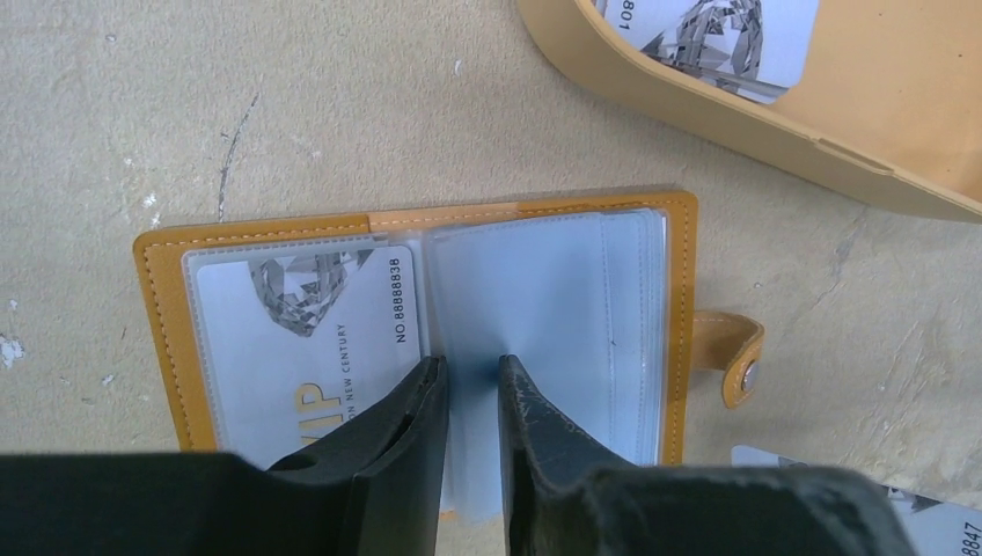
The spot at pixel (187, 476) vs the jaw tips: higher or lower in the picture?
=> lower
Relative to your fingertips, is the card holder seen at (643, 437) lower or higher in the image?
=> lower
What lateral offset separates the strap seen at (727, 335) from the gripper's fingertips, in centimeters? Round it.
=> right: 8
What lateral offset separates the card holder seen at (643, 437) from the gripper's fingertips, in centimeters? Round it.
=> right: 6
